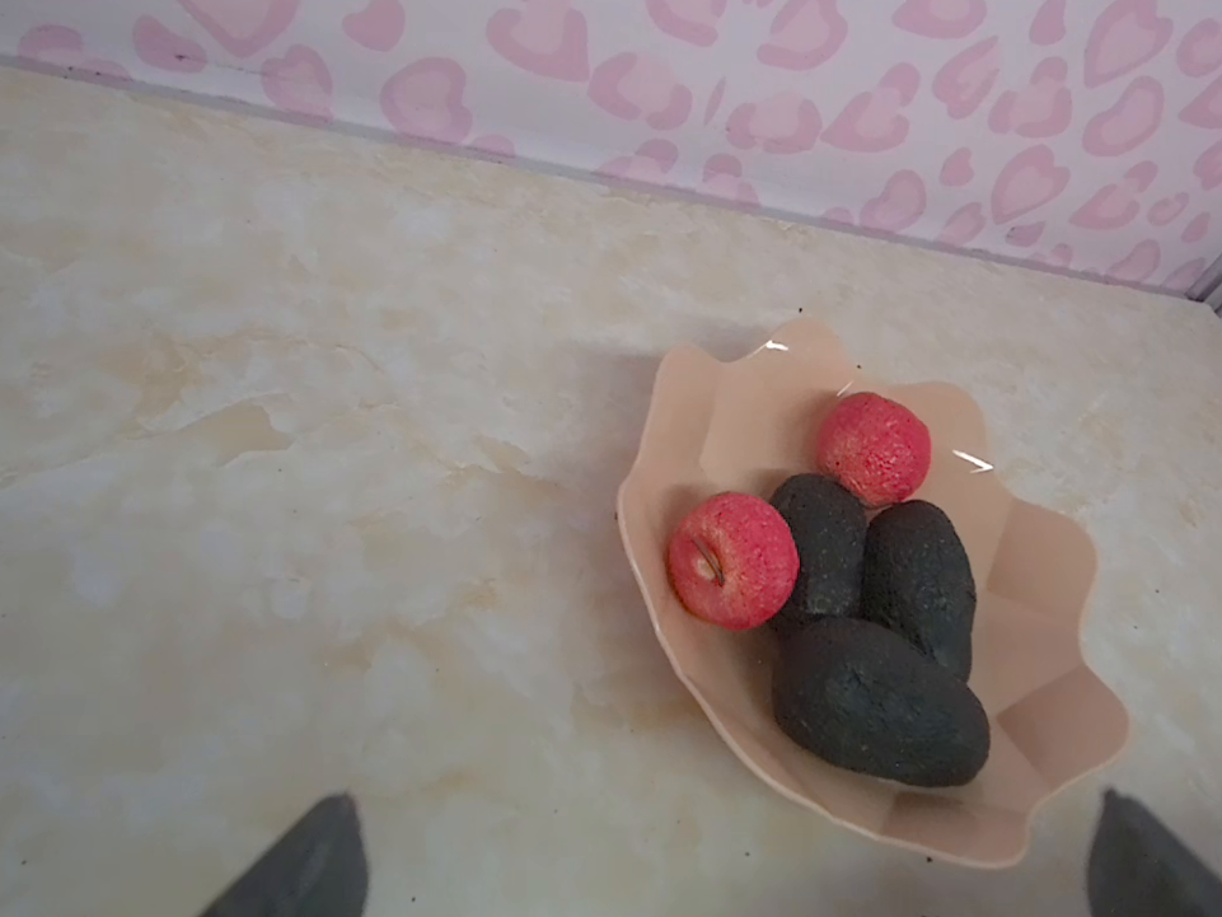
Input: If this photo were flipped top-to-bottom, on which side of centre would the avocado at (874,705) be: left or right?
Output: right
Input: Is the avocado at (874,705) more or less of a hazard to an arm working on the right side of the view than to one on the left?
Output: more
